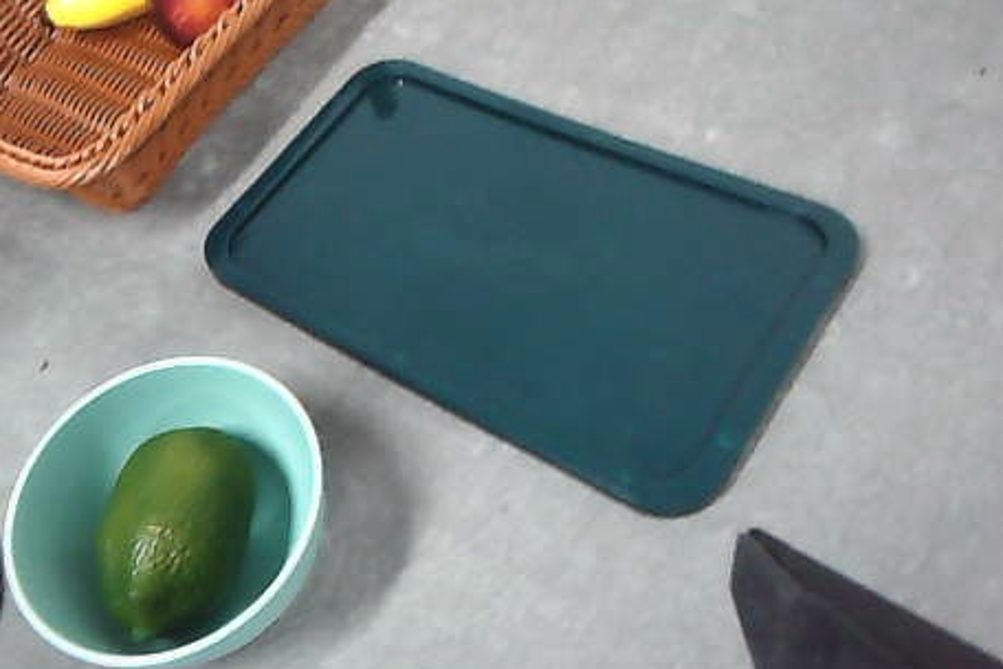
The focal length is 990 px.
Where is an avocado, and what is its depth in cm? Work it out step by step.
Pixel: (177, 529)
Opposite edges: (139, 641), (209, 430)
Size in the image = √((209 - 139)² + (641 - 430)²) = 222 px
True size ≈ 8.1 cm
Depth = focal length · true size / size in the image = 990 · 8.1 / 222 = 36.1 cm
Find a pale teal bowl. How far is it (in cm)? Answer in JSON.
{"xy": [53, 463], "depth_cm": 38.2}
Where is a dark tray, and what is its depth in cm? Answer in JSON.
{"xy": [537, 271], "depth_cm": 44.3}
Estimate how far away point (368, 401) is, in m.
0.43
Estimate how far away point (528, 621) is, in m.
0.36
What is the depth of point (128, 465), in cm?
39.0
